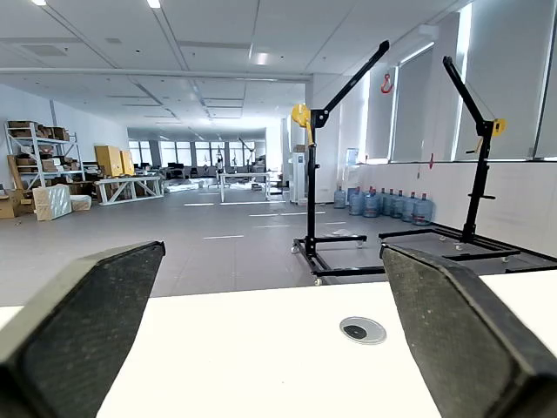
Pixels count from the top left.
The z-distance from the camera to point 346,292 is 0.43 m.
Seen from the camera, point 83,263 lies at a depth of 0.06 m.
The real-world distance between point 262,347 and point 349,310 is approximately 0.14 m.
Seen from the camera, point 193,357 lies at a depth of 0.29 m.
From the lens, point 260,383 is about 0.26 m away.
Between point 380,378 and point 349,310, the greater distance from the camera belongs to point 349,310.
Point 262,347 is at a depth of 0.31 m.
